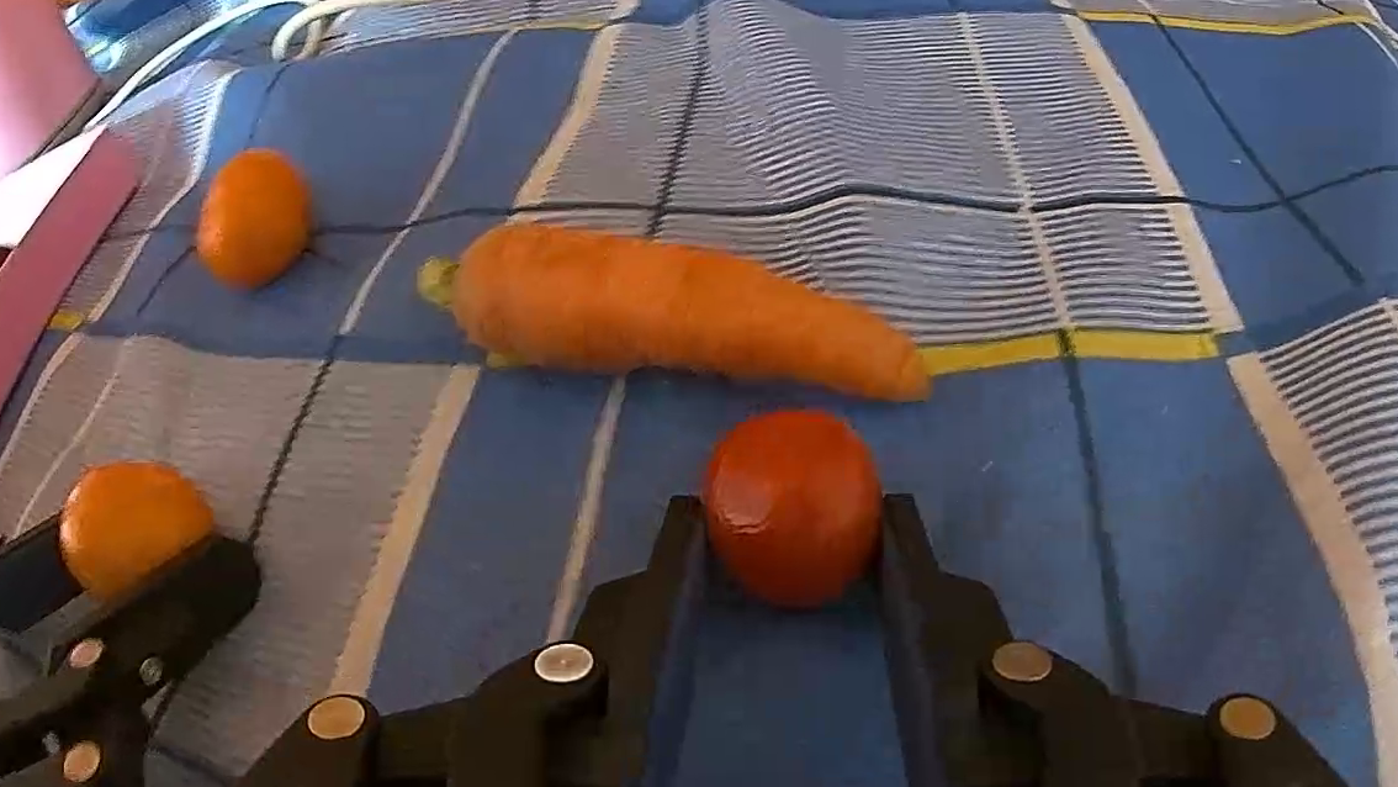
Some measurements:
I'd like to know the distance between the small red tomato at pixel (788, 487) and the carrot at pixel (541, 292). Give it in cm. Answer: 6.6
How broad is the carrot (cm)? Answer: 2.3
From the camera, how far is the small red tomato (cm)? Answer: 10.7
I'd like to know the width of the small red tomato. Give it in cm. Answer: 2.6
